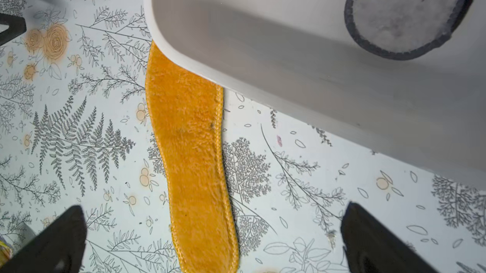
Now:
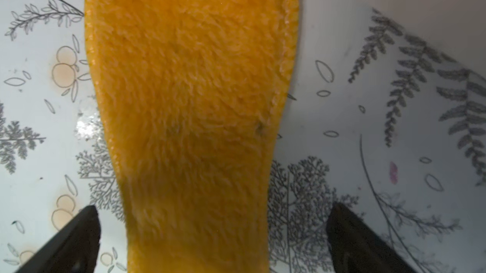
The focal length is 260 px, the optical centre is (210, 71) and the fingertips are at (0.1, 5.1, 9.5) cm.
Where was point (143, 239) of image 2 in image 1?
[173, 181]
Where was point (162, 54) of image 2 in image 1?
[172, 100]
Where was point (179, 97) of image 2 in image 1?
[179, 116]
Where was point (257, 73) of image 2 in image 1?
[206, 102]
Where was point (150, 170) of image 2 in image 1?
[171, 149]
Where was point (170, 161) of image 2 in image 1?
[178, 144]
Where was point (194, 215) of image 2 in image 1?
[190, 167]
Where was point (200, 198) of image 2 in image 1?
[191, 159]
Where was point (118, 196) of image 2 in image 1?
[163, 165]
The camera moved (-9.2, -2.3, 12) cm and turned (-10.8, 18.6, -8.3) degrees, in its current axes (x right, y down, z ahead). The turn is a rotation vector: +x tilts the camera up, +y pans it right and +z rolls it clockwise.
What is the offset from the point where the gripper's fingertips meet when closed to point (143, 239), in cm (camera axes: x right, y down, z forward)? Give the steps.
Same point in image 1: (173, 181)
Lens distortion: small
Corrected for the turn = (173, 181) rotated by (10.8, -18.6, 8.3) degrees = (71, 123)
Parallax in y = 123 - 239 = -116 px
Pixels from centre = 123 - 71 = 52 px
Depth = (focal length · move down - pixels from centre · move ahead) / parallax = (260 · (-2.3) - 52 · 12) / (-116) = (-598 - 624) / (-116) = -1222 / (-116) = 10.5 cm
Right of the camera ≈ -2.7 cm
Down from the camera ≈ 6.3 cm
From the fingertips = (right, down, depth) - fingertips = (-2.7, 6.3, 10.5) - (0.1, 5.1, 9.5) = (-2.8, 1.2, 1.0) cm
Between the fingers? maybe
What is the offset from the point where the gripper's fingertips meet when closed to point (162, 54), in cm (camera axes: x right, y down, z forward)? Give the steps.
Same point in image 1: (172, 100)
Lens distortion: small
Corrected for the turn = (172, 100) rotated by (10.8, -18.6, 8.3) degrees = (78, 38)
Parallax in x = 78 - 162 = -84 px
Pixels from centre = 78 - 210 = -132 px
Depth = (focal length · move right - pixels from centre · move ahead) / parallax = (260 · (-9.2) - (-132) · 12) / (-84) = (-2392 - (-1584)) / (-84) = -808 / (-84) = 9.6 cm
Right of the camera = (x - centre x) · depth / focal length = (162 - 210) · 9.6 / 260 = -1.8 cm
Down from the camera = (y - centre y) · depth / focal length = (54 - 71) · 9.6 / 260 = -0.6 cm
From the fingertips = (right, down, depth) - fingertips = (-1.8, -0.6, 9.6) - (0.1, 5.1, 9.5) = (-1.9, -5.7, 0.1) cm
Between the fingers? no
